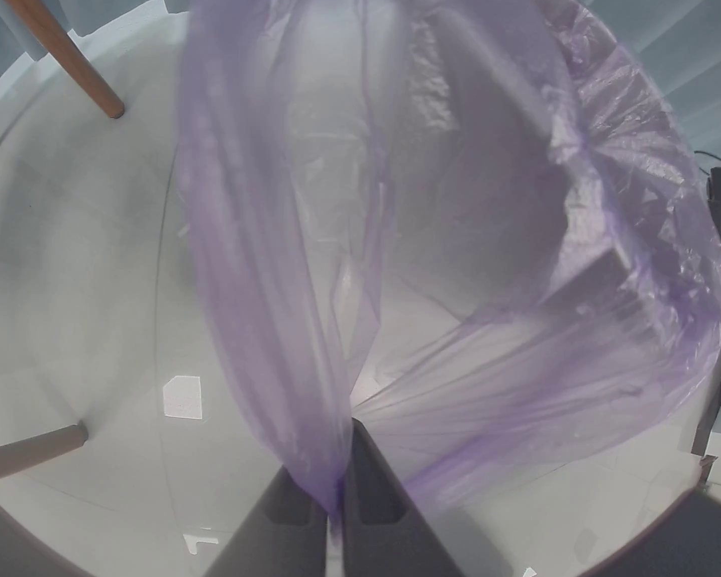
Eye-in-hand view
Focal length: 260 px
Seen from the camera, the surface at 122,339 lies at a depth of 21.1 cm.
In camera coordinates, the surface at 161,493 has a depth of 20.0 cm.
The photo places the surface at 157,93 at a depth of 24.0 cm.
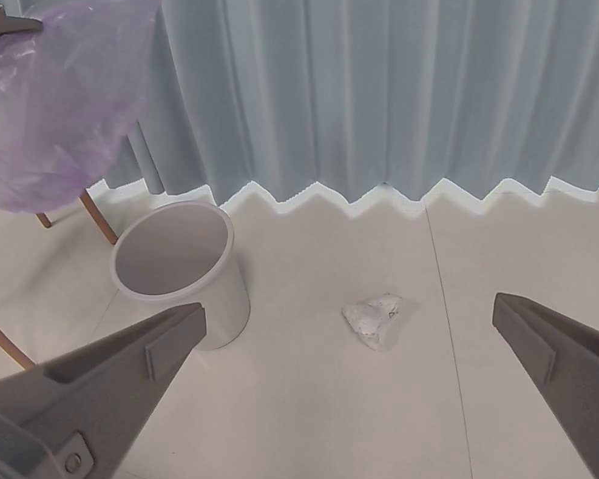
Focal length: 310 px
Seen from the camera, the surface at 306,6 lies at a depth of 58.8 cm.
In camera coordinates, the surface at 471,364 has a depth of 55.8 cm.
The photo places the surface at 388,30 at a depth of 57.9 cm.
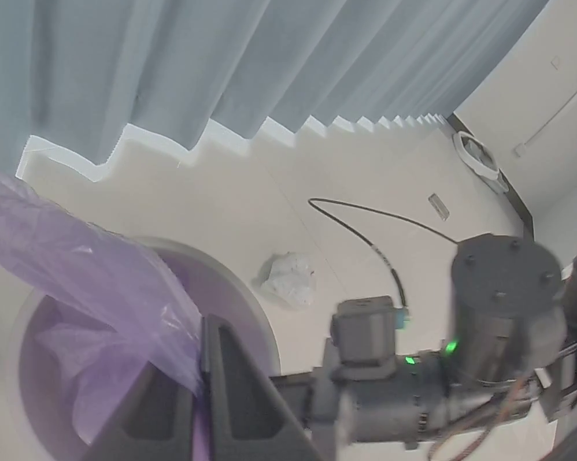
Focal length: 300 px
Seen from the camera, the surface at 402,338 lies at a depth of 78.2 cm.
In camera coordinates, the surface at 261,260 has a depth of 63.5 cm.
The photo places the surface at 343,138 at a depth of 111.7 cm.
